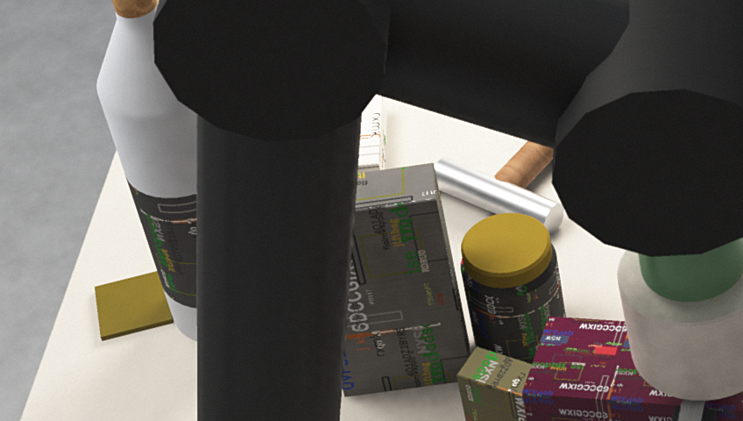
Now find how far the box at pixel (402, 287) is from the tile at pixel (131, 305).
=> My estimate is 0.9 ft.
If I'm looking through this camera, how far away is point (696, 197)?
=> Looks like 3.3 ft.
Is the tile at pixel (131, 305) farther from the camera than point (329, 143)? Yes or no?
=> Yes
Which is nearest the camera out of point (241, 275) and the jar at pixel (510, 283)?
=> Going with point (241, 275).
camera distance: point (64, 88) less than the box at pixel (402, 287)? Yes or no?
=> No
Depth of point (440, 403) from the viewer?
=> About 5.0 ft from the camera.
